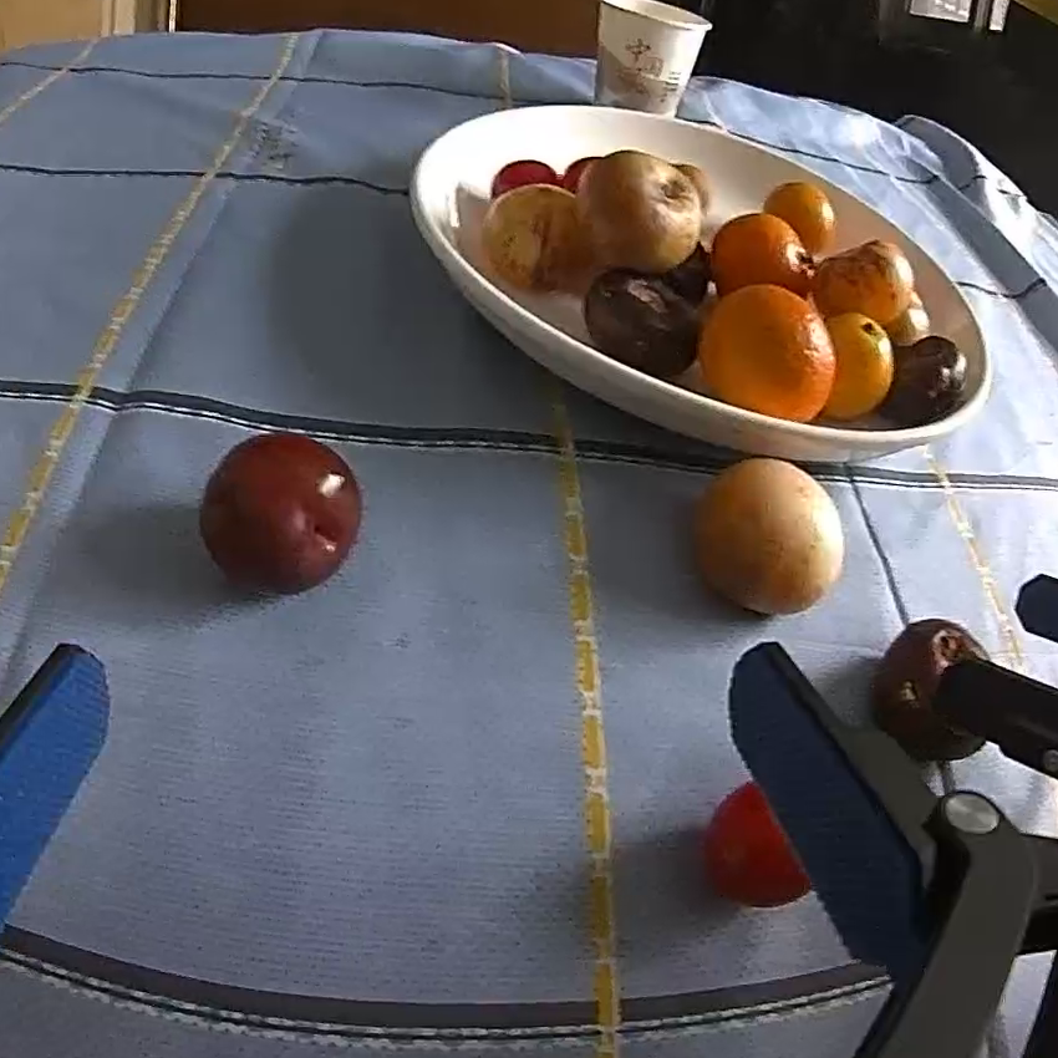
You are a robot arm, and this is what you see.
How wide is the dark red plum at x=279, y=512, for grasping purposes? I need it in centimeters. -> About 4.0 centimeters
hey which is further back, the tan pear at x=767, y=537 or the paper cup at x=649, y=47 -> The paper cup
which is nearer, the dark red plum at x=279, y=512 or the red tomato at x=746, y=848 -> The red tomato
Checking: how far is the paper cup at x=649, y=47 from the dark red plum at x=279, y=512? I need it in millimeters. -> About 389 millimeters
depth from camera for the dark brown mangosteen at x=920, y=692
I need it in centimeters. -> About 16.2 centimeters
